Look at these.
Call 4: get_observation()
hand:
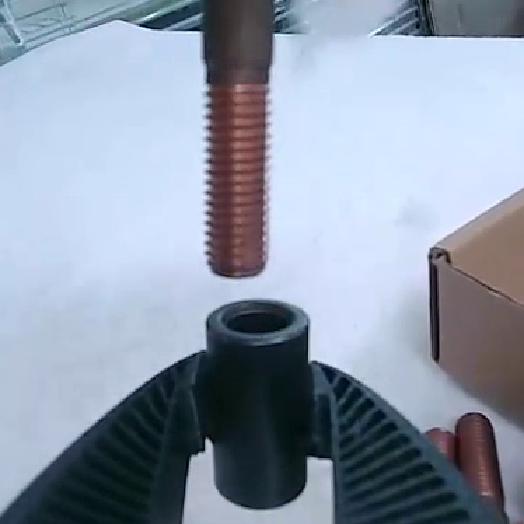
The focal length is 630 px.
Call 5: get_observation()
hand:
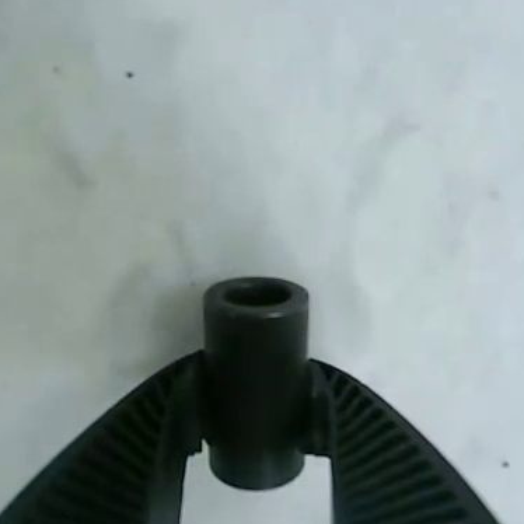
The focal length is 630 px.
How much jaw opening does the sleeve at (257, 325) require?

0.8 inches.

